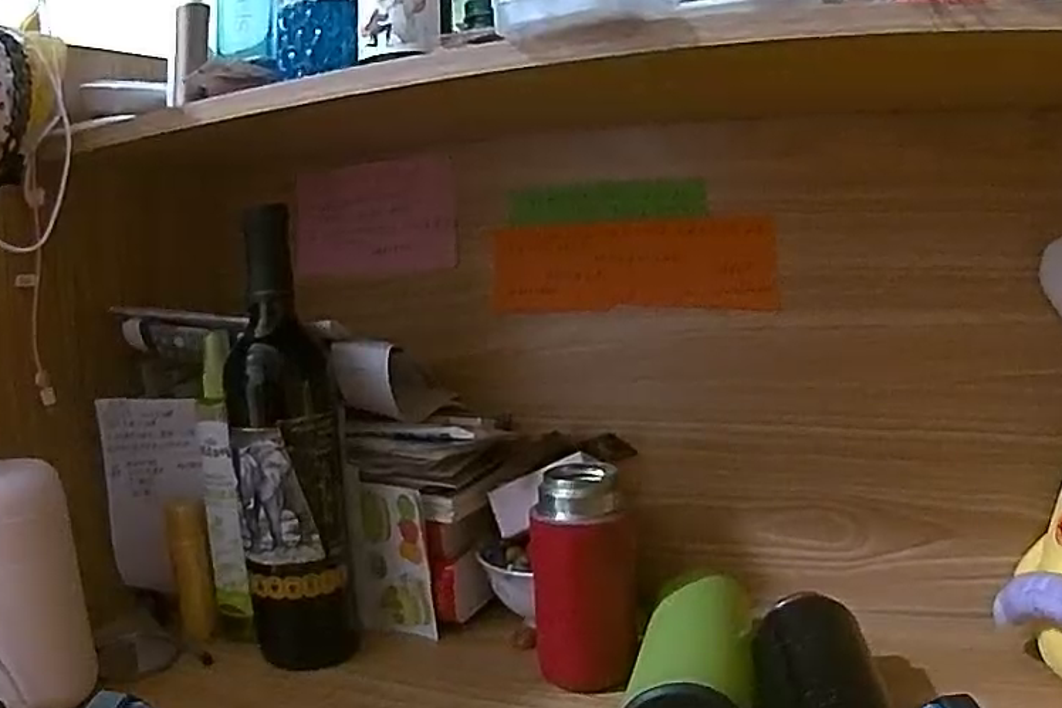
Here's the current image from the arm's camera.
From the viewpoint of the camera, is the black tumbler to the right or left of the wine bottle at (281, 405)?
right
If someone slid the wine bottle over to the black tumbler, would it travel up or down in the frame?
down
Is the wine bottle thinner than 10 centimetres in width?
Yes.
